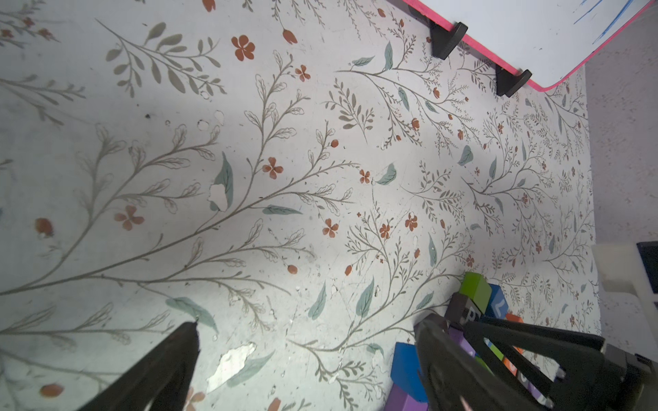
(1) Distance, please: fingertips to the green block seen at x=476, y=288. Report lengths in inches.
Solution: 8.9 inches in a straight line.
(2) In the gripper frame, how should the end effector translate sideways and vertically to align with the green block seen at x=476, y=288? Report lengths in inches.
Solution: The gripper should go 6.6 inches to the right and 3.8 inches down.
